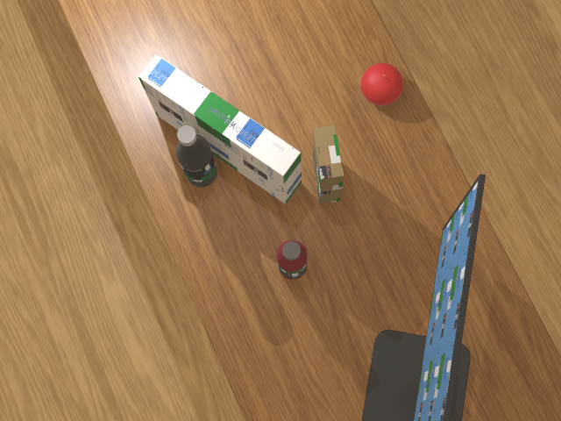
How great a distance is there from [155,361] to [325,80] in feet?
3.107

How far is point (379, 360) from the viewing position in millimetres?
1667

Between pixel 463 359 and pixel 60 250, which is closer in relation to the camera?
pixel 463 359

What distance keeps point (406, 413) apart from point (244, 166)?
0.516 metres

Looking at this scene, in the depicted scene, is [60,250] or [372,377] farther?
[60,250]

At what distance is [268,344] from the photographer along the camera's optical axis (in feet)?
5.539

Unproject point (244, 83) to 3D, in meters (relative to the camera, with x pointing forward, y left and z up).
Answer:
(1.799, 0.067, 0.240)

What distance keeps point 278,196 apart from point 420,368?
0.397m

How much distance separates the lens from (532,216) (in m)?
2.441

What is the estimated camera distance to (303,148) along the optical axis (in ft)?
5.798

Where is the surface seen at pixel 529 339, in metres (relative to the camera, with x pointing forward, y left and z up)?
(1.678, -0.441, -0.229)

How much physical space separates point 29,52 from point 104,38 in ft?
2.731

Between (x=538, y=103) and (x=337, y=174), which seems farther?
(x=538, y=103)

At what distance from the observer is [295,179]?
1.674 metres

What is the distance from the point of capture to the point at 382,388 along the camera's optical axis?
1656mm

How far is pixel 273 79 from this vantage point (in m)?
1.799

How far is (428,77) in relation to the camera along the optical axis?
8.308 ft
